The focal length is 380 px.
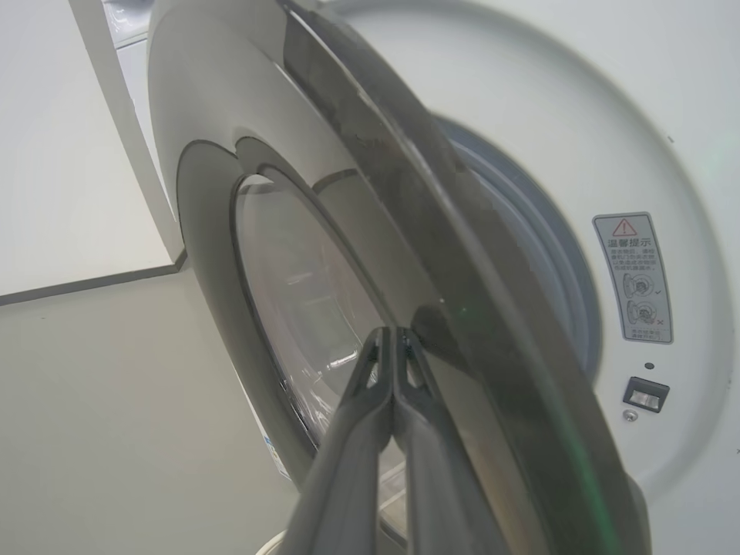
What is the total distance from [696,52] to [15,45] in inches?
66.77

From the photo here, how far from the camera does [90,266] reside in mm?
1469

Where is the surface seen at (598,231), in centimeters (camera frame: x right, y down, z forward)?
(12.0, -2.4, 19.3)

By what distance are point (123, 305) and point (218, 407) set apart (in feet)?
2.521

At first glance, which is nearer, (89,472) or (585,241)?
(585,241)

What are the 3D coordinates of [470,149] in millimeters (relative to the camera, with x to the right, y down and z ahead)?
(56, -72, 208)

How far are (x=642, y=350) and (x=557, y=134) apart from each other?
0.131 meters

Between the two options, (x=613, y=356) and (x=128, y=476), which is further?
(x=128, y=476)

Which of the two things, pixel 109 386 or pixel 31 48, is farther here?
pixel 31 48

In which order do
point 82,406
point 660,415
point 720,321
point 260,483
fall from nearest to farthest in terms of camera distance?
point 720,321, point 660,415, point 260,483, point 82,406

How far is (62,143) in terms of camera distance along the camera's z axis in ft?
4.148

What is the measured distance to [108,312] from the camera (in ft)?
4.416

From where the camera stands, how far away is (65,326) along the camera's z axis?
1.294 m

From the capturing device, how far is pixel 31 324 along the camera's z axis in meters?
1.338

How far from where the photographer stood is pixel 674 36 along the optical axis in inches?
5.44

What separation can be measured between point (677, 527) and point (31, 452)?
3.724 feet

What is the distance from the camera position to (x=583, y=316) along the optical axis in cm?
22.0

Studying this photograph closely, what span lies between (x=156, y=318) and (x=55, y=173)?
0.634 meters

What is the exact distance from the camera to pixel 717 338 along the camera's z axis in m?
0.178

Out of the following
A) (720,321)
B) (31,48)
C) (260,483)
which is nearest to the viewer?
(720,321)

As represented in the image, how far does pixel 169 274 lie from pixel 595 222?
168.4cm

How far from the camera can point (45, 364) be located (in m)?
1.101

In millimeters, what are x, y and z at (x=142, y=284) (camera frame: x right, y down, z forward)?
(-914, 30, 1510)
